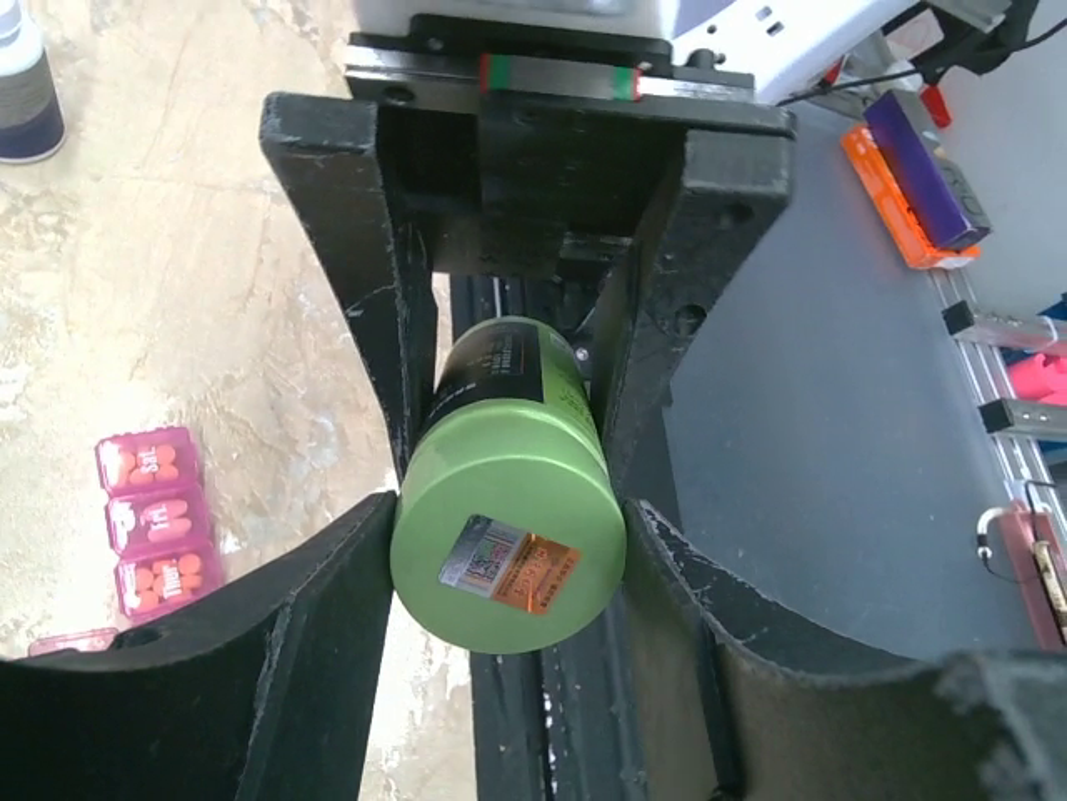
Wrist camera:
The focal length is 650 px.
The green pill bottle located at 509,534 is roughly 1.8 in across.
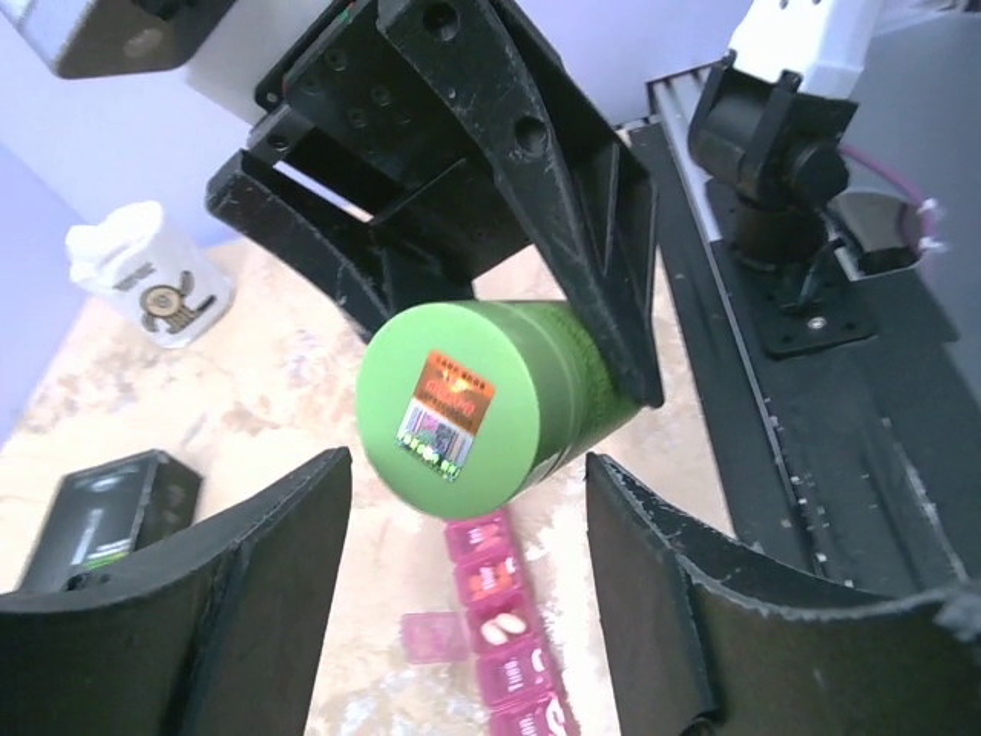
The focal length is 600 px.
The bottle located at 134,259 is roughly 3.9 in across.
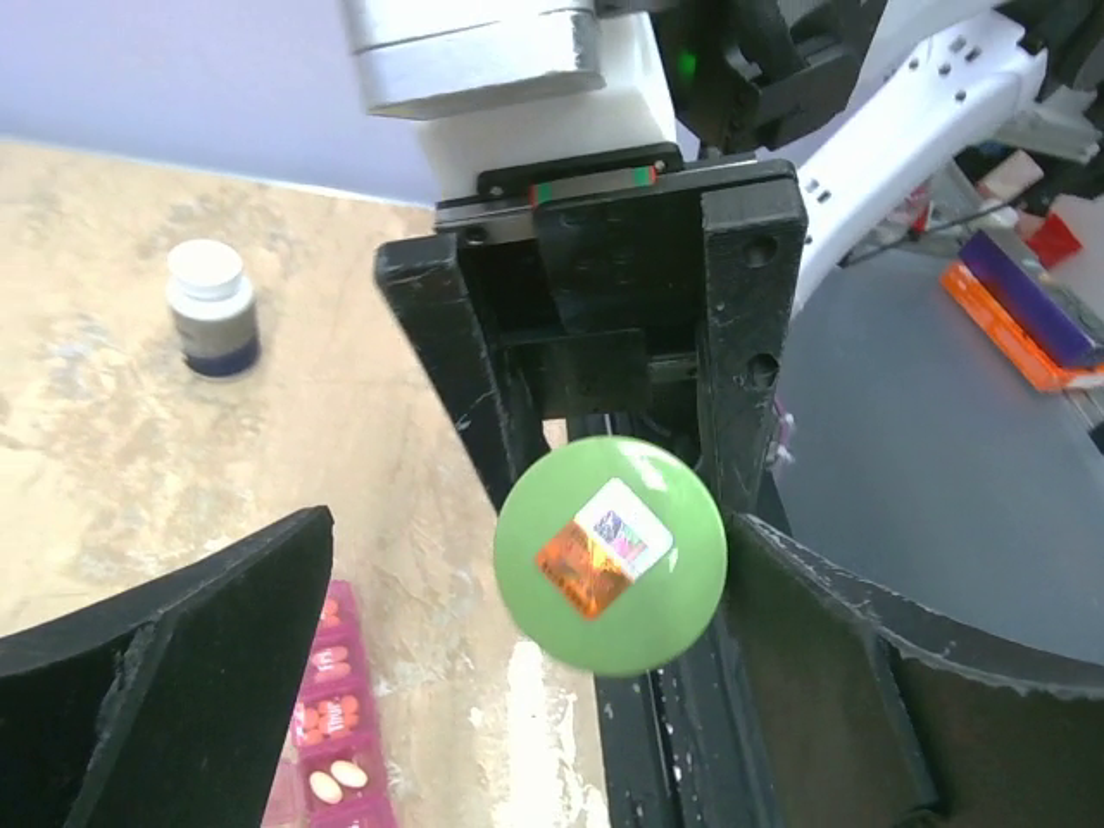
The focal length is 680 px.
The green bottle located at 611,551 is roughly 2.0 in across.
